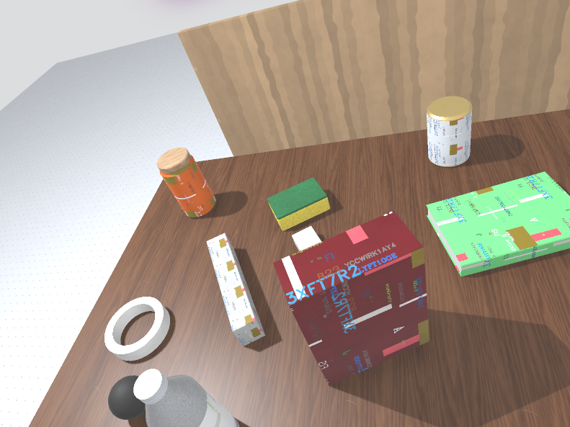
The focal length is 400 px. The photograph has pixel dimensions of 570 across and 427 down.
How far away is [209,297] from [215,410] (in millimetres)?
249

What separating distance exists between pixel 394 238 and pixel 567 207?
0.348m

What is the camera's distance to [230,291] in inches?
24.38

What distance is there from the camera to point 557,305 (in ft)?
1.679

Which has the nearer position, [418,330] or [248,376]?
[418,330]

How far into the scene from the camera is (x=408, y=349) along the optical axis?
52.2 cm

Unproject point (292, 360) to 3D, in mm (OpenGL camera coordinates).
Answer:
(10, -207, -560)

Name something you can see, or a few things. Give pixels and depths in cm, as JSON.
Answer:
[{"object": "can", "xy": [449, 131], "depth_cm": 68.4}, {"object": "ball", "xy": [125, 399], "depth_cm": 53.2}, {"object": "bottle", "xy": [179, 403], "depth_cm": 40.6}, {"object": "box", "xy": [359, 296], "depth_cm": 41.3}]

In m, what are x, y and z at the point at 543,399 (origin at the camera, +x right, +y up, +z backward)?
(0.290, -0.208, -0.445)

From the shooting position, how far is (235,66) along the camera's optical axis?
118.7 cm

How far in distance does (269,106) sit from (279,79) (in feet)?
0.328

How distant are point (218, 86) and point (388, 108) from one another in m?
0.532

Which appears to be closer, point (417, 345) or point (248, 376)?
point (417, 345)

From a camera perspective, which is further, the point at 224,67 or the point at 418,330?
the point at 224,67

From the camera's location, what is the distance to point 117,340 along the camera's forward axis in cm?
65.8

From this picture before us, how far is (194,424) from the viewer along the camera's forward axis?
0.415 m

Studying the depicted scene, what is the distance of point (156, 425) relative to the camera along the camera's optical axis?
404 mm

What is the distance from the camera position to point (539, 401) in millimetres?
444
